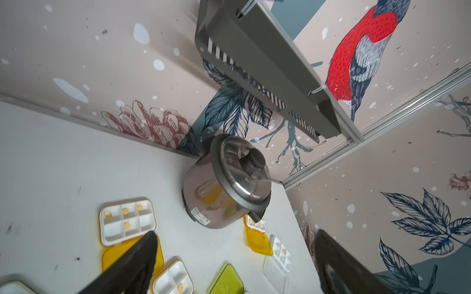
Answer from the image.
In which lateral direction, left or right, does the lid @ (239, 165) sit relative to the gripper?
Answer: Right.
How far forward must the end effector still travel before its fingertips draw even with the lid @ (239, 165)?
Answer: 0.251 m.
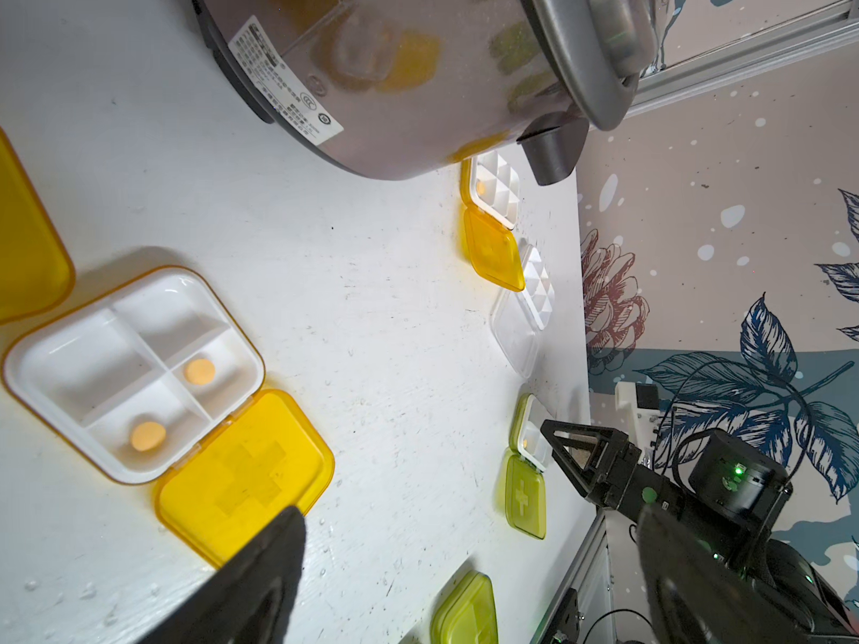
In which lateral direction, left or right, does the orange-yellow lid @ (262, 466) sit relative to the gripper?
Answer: Left.
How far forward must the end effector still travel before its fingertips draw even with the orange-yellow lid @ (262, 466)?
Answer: 0.078 m.
